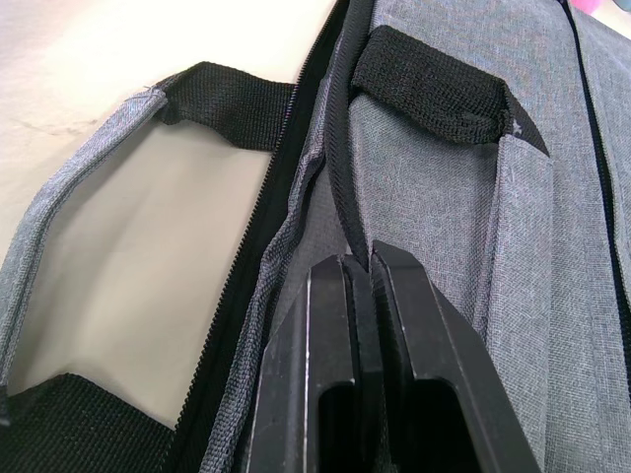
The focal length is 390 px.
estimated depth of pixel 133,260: 4.5 inches
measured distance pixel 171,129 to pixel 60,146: 1.3 inches
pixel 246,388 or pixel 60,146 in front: pixel 246,388
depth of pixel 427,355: 2.3 inches
